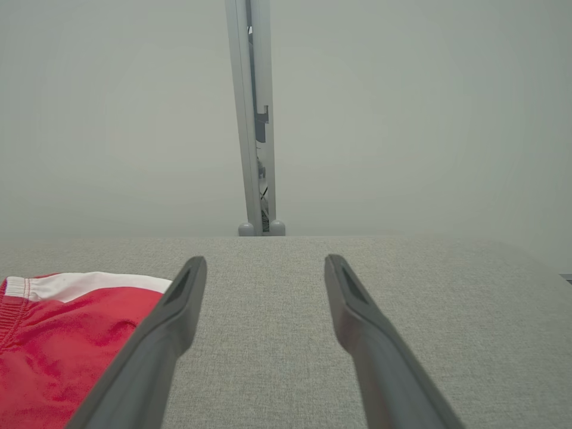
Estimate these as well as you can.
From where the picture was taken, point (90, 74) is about 56.9 cm away.
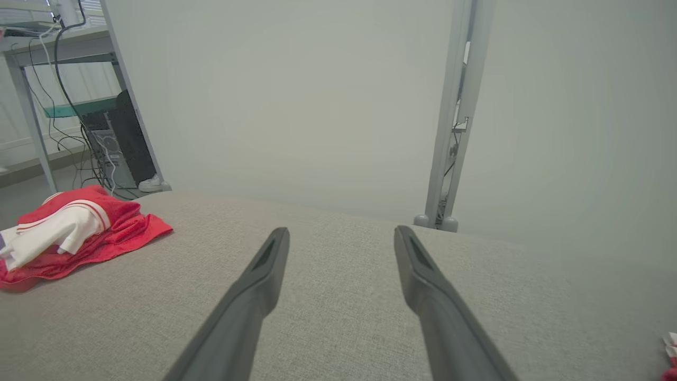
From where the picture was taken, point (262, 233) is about 42.1 cm away.
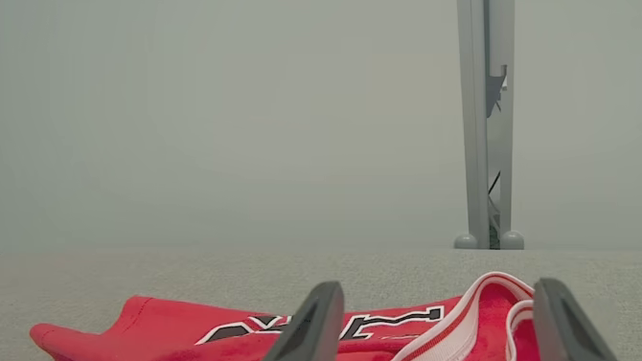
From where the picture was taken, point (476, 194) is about 73.3 cm away.
